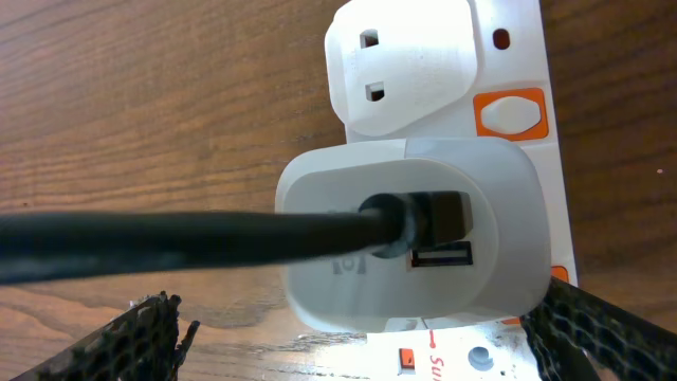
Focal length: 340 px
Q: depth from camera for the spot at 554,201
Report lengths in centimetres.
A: roughly 10.2 cm
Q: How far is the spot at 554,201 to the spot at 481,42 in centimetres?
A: roughly 5.3 cm
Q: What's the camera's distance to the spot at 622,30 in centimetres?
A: roughly 11.3 cm
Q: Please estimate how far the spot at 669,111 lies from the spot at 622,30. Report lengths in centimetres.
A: roughly 3.1 cm
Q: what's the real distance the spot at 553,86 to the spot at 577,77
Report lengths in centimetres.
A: roughly 0.7 cm
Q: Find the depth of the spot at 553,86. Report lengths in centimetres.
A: roughly 12.0 cm
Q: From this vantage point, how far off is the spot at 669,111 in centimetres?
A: roughly 10.9 cm
